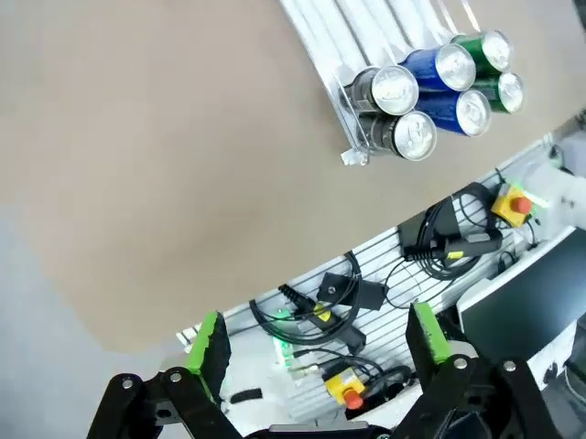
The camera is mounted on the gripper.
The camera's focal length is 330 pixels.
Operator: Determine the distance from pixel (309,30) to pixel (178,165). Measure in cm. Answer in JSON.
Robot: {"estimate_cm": 24.5}
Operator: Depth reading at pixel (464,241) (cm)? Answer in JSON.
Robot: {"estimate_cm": 65.3}
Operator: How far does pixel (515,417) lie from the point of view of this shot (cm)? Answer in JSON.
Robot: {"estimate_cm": 6.8}
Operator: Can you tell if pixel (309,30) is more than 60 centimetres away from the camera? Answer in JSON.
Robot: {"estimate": false}
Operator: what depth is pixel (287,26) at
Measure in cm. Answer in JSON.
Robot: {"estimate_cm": 37.7}
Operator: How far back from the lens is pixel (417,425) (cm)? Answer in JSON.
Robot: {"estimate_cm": 7.1}
